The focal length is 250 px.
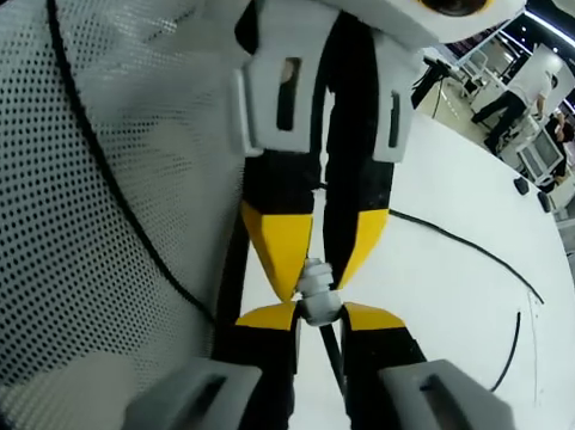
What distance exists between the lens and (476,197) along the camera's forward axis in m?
0.415

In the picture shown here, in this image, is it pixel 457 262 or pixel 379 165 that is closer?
pixel 379 165

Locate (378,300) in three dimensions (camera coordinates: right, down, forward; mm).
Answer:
(95, 94, 249)

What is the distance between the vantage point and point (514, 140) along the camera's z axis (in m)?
2.175

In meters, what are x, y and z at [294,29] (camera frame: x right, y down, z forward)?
(0.000, -0.062, 0.068)

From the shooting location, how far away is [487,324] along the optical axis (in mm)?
268

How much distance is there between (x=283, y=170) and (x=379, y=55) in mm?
66

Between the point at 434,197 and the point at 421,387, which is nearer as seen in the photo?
the point at 421,387

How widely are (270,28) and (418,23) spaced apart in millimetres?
55

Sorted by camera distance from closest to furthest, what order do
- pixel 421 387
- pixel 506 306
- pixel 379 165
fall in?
1. pixel 421 387
2. pixel 379 165
3. pixel 506 306

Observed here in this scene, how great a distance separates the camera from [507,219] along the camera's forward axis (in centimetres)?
42.9

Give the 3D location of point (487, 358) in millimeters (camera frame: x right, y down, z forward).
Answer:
(278, 225, 238)

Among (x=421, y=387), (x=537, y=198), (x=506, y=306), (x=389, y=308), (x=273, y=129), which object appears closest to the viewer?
(x=421, y=387)

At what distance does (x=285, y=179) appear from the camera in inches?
3.39

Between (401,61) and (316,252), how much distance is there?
7.88 inches

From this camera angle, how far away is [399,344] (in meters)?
0.070

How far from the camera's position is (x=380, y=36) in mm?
84

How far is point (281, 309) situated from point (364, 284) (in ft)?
0.580

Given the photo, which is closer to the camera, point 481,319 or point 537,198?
point 481,319

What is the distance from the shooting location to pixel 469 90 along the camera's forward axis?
323.3cm

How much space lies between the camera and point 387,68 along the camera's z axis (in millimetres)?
91

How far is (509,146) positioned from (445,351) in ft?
11.309

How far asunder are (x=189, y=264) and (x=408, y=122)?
0.551ft
